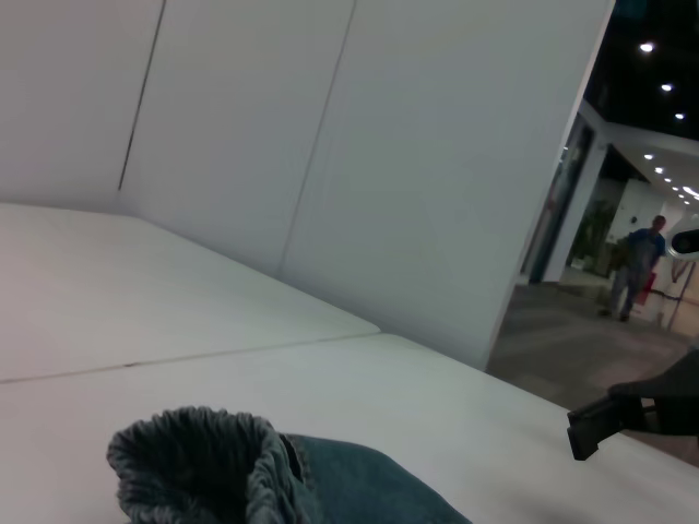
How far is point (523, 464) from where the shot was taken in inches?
23.86

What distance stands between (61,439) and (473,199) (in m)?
0.65

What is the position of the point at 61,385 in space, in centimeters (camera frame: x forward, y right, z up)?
(49.6, -20.7, -8.9)

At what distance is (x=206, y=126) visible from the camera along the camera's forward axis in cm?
114.9

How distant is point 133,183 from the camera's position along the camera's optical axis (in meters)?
1.22

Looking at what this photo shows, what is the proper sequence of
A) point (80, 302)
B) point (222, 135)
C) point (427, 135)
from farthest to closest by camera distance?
point (222, 135) → point (427, 135) → point (80, 302)

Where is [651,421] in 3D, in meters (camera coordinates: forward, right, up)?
(0.472, 0.217, -0.110)

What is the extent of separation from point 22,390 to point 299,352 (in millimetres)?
320

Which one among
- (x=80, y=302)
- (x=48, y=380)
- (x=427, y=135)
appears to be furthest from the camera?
(x=427, y=135)

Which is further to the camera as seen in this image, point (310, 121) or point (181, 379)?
point (310, 121)

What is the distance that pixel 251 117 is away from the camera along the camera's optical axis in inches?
43.55

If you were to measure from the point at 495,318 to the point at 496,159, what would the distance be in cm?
21.8

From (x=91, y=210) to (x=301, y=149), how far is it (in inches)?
15.80

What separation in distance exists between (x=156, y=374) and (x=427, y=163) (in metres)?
0.54

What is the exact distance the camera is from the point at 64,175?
3.639 ft

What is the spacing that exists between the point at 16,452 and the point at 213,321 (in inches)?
14.57

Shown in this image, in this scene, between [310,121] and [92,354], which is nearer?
[92,354]

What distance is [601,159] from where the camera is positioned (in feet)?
16.57

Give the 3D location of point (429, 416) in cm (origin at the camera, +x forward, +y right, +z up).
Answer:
(65.7, 8.6, -14.9)

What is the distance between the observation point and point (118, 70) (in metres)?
1.12

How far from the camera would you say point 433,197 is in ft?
3.14

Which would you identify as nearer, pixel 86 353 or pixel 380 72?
pixel 86 353

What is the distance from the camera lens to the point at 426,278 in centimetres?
96.3
